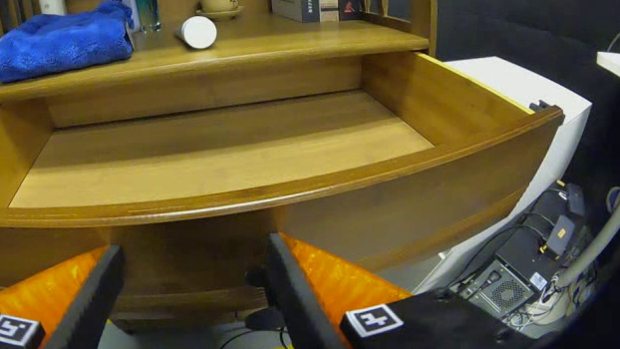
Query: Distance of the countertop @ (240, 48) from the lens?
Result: 336 millimeters
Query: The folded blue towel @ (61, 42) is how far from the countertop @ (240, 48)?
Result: 208 millimeters
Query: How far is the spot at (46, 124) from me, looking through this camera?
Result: 336 millimeters
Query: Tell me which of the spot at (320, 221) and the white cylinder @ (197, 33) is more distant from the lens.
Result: the white cylinder @ (197, 33)
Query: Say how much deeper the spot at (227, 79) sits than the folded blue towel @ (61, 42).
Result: 164 millimeters
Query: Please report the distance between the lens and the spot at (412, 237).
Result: 206 millimeters
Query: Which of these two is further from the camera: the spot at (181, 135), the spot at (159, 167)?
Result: the spot at (181, 135)
